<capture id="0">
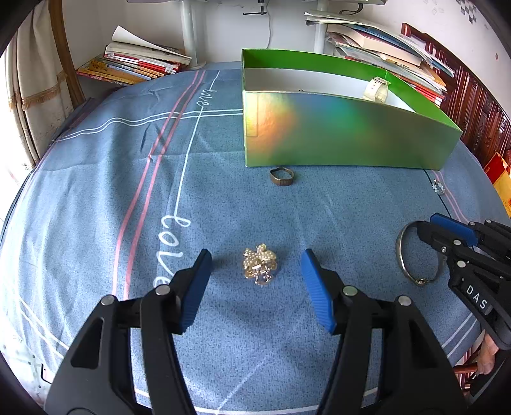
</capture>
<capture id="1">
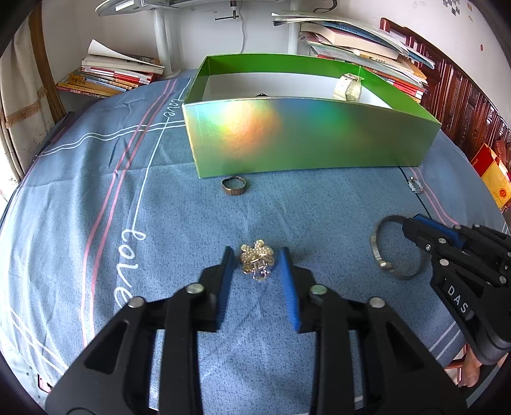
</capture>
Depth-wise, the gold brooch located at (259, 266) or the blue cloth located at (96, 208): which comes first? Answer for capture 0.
the gold brooch

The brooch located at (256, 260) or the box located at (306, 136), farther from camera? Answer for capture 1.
the box

